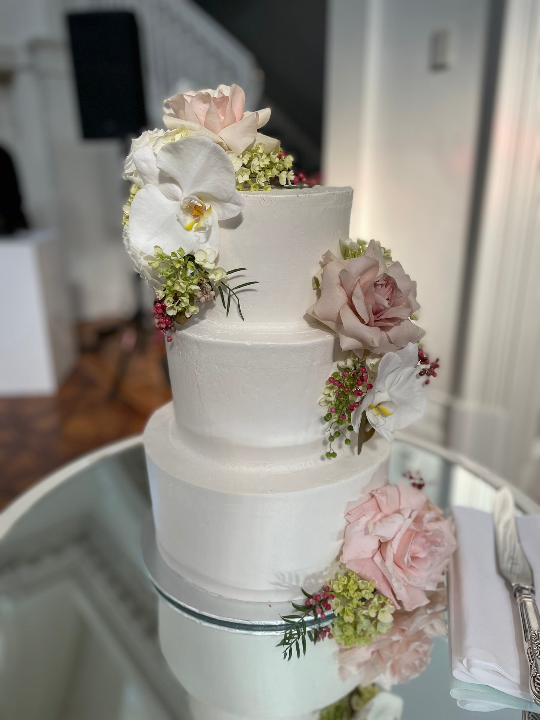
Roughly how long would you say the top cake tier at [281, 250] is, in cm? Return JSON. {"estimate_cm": 14.8}
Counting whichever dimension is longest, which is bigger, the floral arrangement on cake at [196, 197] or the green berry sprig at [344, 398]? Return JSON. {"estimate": "floral arrangement on cake"}
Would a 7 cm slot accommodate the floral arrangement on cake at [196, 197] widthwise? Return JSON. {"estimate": false}
